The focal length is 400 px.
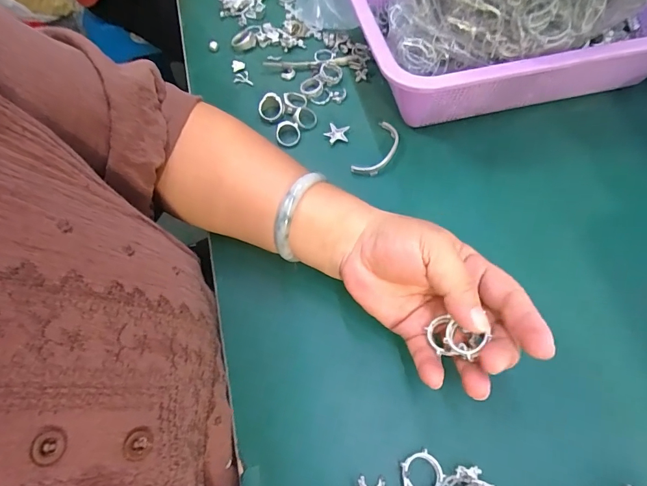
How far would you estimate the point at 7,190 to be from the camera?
0.558ft

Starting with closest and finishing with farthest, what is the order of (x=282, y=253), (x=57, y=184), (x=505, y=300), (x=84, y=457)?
(x=84, y=457) → (x=57, y=184) → (x=505, y=300) → (x=282, y=253)

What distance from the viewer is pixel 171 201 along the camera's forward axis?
30.8 centimetres

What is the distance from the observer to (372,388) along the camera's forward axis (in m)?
0.279

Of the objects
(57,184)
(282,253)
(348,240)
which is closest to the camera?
(57,184)

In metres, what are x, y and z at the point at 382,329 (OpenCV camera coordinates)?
(0.043, 0.064, 0.291)

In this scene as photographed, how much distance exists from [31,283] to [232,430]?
16.4 centimetres

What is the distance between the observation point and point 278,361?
29.5 centimetres

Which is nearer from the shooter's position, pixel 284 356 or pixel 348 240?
pixel 348 240

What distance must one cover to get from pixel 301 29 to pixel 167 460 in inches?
17.14

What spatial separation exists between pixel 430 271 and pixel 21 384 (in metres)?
0.198

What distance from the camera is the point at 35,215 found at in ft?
0.581

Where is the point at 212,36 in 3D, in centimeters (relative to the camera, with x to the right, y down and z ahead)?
(-12.7, -23.7, 45.4)

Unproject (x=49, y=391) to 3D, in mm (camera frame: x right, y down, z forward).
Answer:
(-115, 62, 166)

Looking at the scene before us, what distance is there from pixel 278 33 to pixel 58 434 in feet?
1.404

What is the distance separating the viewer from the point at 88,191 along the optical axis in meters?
0.212

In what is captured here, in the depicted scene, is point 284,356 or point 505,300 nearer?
point 505,300

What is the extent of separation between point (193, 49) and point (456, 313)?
0.416 m

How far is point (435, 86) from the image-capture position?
0.991 feet

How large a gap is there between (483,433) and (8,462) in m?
0.253

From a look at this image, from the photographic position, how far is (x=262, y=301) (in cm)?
31.5

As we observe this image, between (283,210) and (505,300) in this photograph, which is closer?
(505,300)

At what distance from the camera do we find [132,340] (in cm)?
19.5
